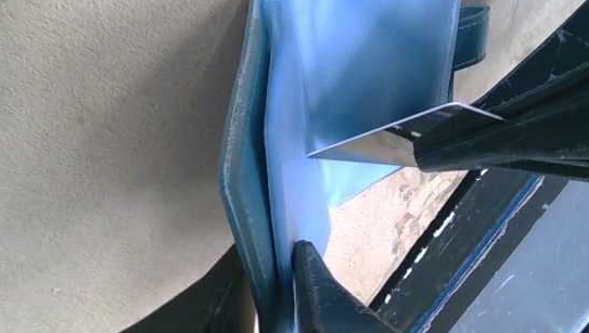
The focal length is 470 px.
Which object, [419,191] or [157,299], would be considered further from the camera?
[419,191]

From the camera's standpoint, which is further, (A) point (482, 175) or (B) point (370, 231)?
(A) point (482, 175)

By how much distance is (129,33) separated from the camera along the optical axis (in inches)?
4.87

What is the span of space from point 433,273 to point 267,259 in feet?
0.697

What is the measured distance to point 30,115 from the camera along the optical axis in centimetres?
12.1

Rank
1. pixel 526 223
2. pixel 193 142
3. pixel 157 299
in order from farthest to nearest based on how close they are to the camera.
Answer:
1. pixel 526 223
2. pixel 157 299
3. pixel 193 142

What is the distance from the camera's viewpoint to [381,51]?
0.519 ft

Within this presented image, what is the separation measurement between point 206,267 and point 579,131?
137mm

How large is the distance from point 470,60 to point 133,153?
0.445 feet

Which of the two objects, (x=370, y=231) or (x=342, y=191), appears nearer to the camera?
(x=342, y=191)

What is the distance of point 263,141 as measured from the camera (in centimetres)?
12.1

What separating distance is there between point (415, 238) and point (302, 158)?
14.3 centimetres

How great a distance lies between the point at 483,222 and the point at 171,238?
0.691 ft

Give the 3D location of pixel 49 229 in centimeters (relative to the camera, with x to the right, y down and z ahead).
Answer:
(-7.4, 1.9, 14.0)

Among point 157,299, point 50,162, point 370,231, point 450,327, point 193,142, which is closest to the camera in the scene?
point 50,162

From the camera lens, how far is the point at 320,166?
0.179m

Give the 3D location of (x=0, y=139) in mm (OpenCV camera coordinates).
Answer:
(-75, -7, 119)

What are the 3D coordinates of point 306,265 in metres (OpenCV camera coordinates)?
(0.003, 0.024, 0.113)

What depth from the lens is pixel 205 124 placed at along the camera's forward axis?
0.495 feet

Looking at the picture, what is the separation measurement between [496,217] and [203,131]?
226 millimetres

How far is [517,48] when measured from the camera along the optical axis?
22.9 centimetres

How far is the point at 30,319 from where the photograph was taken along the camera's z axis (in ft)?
0.500

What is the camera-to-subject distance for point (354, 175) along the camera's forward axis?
7.75 inches
